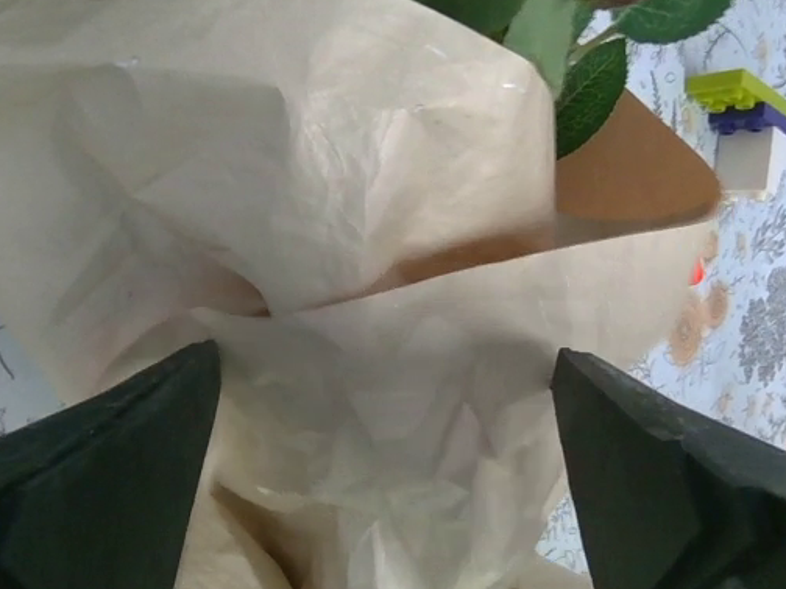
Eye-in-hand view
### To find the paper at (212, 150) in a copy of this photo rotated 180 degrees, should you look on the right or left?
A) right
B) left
A

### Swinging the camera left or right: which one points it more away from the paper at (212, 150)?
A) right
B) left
A

